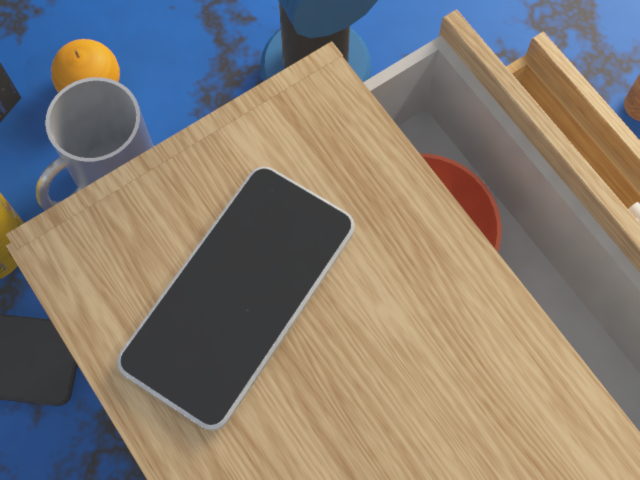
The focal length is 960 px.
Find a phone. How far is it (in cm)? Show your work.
Location: (236, 298)
Endpoints: (164, 401), (307, 189)
Span in the image = sqrt((307 - 164)^2 + (401 - 189)^2) = 256 px
Physical span ≈ 15.1 cm
Depth = focal length * physical span / span in the image = 960 * 15.1 / 256 = 56.6 cm
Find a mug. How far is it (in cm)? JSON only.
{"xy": [92, 133], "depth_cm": 86.2}
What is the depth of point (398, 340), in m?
0.557
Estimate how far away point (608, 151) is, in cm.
77.4
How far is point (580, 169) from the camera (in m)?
0.610
